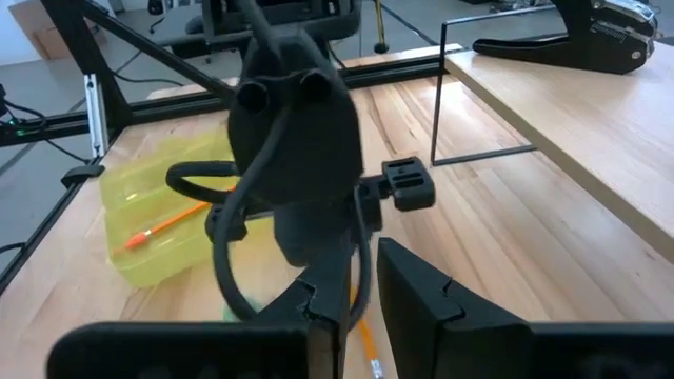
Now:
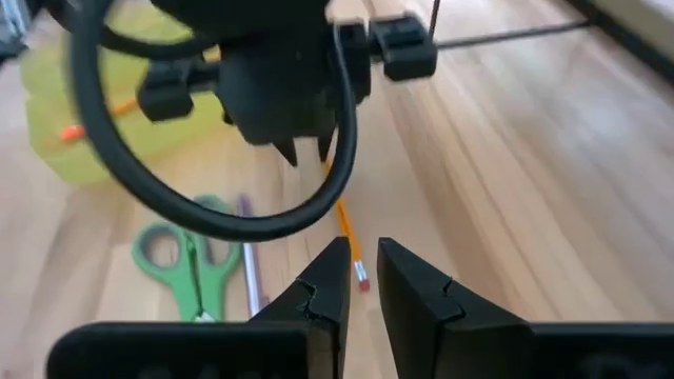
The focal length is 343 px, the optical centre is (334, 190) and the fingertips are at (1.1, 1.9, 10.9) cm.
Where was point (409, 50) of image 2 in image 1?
[412, 188]
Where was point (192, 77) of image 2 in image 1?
[246, 210]
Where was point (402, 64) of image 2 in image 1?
[408, 199]
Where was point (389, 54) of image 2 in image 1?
[397, 191]
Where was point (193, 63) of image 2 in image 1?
[247, 201]
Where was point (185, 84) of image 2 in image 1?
[242, 217]
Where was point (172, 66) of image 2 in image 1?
[233, 206]
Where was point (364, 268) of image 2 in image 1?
[381, 365]
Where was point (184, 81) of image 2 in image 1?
[241, 215]
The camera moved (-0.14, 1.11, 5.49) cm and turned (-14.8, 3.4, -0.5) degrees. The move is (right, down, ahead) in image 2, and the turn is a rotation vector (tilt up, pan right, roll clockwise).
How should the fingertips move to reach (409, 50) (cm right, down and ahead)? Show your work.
Same point in image 1: (412, 188)
Lens distortion: small
With the camera's turn undone = (412, 188) rotated by (14.8, -3.4, 0.5) degrees = (394, 98)
Shift in y = 98 − 50 = 48 px
Pixels from centre = 98 − 190 = -92 px
Depth = (focal length × move down − pixels from centre × move ahead) ÷ shift = (343 × 1.11 − (-92) × 5.49) ÷ 48 = (380.73 − (-505.08)) ÷ 48 = 885.81 ÷ 48 = 18.5 cm
Right of the camera ≈ 4.1 cm
Down from the camera ≈ -7.7 cm
From the fingertips = (right, down, depth) − fingertips = (4.1, -7.7, 18.5) − (1.1, 1.9, 10.9) = (3.0, -9.6, 7.6) cm
Between the fingers? no
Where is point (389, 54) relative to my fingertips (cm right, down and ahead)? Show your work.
Same point in image 1: (397, 191)
Lens distortion: small
With the camera's turn undone = (397, 191) rotated by (14.8, -3.4, 0.5) degrees = (378, 101)
Shift in y = 101 − 54 = 47 px
Pixels from centre = 101 − 190 = -89 px
Depth = (focal length × move down − pixels from centre × move ahead) ÷ shift = (343 × 1.11 − (-89) × 5.49) ÷ 47 = (380.73 − (-488.61)) ÷ 47 = 869.34 ÷ 47 = 18.5 cm
Right of the camera = (x − centre x) × depth ÷ focal length = (389 − 334) × 18.5 ÷ 343 = 3.0 cm
Down from the camera = (y − centre y) × depth ÷ focal length = (54 − 190) × 18.5 ÷ 343 = -7.3 cm
From the fingertips = (right, down, depth) − fingertips = (3.0, -7.3, 18.5) − (1.1, 1.9, 10.9) = (1.9, -9.2, 7.6) cm
Between the fingers? no
